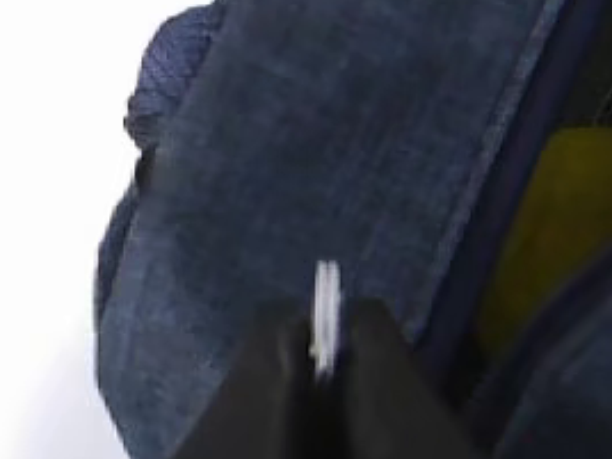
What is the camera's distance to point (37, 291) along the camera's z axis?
0.48 meters

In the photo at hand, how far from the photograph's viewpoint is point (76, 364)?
0.45 meters

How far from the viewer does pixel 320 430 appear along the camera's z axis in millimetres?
108

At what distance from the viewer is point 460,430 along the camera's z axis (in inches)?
3.62

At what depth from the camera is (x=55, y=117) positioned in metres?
0.53

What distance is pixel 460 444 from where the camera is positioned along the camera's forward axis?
9.0 centimetres

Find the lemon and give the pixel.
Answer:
(574, 224)

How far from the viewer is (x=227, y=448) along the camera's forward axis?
0.09m

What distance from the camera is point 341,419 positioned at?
0.10 metres
